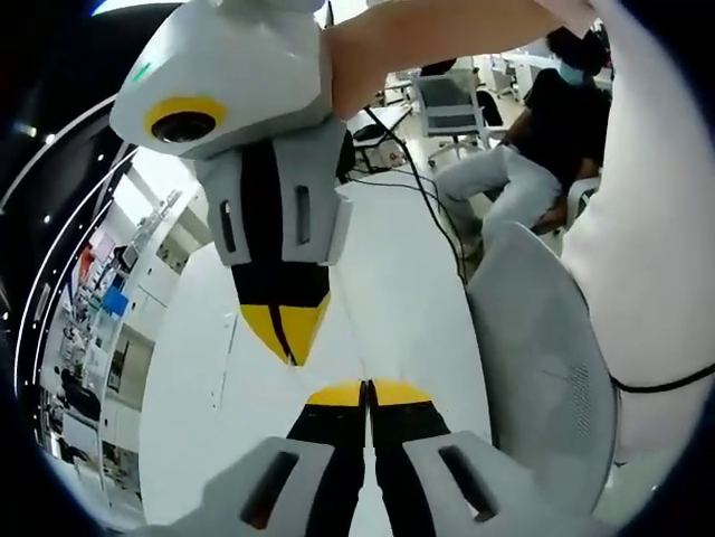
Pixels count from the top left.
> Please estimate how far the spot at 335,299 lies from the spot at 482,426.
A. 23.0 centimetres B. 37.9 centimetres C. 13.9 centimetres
B.
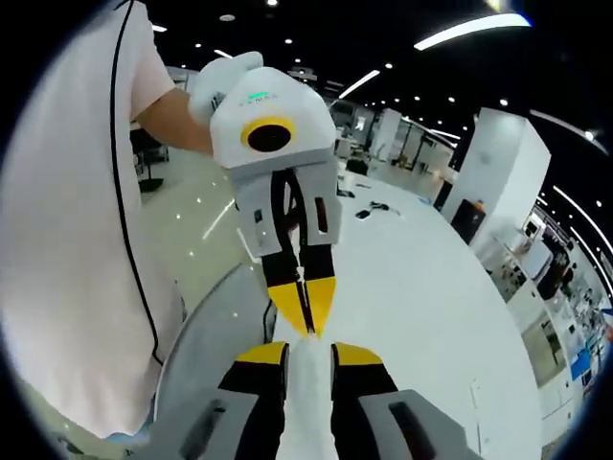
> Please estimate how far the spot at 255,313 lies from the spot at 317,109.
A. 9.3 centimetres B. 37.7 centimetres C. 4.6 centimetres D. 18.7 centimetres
B.
